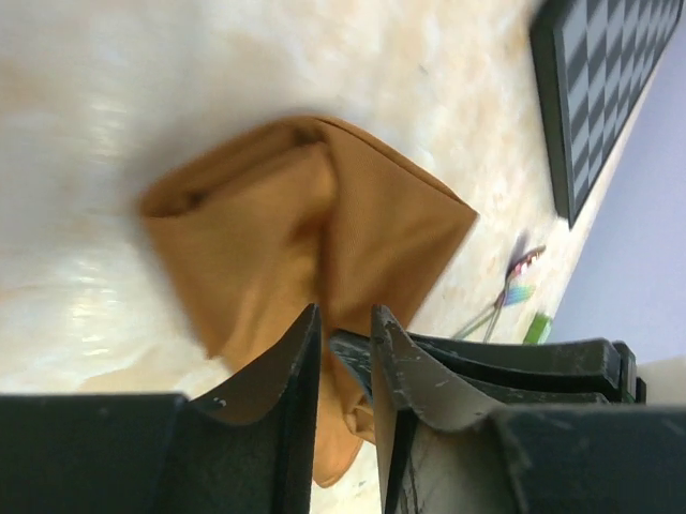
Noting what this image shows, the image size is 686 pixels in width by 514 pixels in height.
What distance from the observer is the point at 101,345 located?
0.160 meters

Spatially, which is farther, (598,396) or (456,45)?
(456,45)

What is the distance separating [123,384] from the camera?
0.173 meters

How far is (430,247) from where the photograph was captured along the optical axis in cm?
21.4

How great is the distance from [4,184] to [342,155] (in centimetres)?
11.2

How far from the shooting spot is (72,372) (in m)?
0.155

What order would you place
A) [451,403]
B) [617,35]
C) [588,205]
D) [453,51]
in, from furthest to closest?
[588,205] → [617,35] → [453,51] → [451,403]

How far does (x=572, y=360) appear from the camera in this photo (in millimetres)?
189

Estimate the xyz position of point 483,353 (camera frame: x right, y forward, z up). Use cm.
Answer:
(6.4, 20.9, -4.4)

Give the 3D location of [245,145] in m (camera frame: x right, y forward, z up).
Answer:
(-0.036, 0.171, 0.041)

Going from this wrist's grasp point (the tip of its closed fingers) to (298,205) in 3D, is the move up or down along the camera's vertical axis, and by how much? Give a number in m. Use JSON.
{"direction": "up", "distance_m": 0.039}

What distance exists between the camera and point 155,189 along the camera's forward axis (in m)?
0.154

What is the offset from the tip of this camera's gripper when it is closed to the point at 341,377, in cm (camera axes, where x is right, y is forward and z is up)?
(-0.2, 10.7, -4.7)

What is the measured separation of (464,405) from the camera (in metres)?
0.072

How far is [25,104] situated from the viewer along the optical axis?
4.64 inches

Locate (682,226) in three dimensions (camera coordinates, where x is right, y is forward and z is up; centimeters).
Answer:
(54.2, 72.8, 4.9)

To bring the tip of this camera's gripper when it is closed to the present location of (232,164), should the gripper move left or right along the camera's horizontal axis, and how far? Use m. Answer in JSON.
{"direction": "left", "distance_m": 0.041}

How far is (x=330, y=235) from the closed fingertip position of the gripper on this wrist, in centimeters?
6.0

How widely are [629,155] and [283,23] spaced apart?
30.98 inches

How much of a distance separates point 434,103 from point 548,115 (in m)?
0.179

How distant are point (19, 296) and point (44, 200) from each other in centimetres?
2.9

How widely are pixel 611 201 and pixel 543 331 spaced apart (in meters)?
0.280

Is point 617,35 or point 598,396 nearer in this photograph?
point 598,396

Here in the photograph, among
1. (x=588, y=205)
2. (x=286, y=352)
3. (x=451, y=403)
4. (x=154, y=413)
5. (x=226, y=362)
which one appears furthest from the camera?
(x=588, y=205)

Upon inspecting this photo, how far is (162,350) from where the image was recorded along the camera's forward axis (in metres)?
0.181

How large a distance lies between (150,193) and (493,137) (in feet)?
0.871

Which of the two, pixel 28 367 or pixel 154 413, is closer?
pixel 154 413
